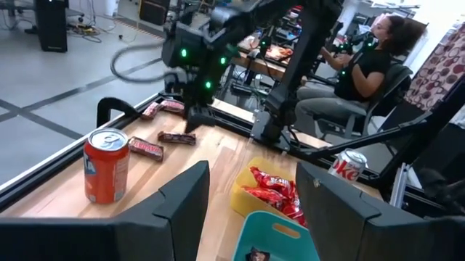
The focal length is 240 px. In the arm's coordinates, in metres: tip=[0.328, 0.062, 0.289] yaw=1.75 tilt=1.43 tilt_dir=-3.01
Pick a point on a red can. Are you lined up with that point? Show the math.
Red can: pixel (105, 146)
Where the gripper would land if lowered vertically: below the picture
Offset right in the picture ≈ -0.161 m
Offset up in the picture ≈ 0.208 m
Picture right, in the arm's axes = (cos(yaw), sin(yaw)) = (cos(1.75), sin(1.75)) = (-0.178, 0.984)
Picture up, in the arm's axes = (-sin(yaw), cos(yaw)) = (-0.984, -0.178)
Move = offset right × picture right + offset up × picture up = -0.161 × (-0.178, 0.984) + 0.208 × (-0.984, -0.178) = (-0.176, -0.195) m
Goal = tip + move = (0.328, 0.062) + (-0.176, -0.195) = (0.152, -0.133) m
Length of the move = √((-0.176)² + (-0.195)²) = 0.263 m
Lined up (within 0.02 m)? 0.263 ≥ 0.02, so no
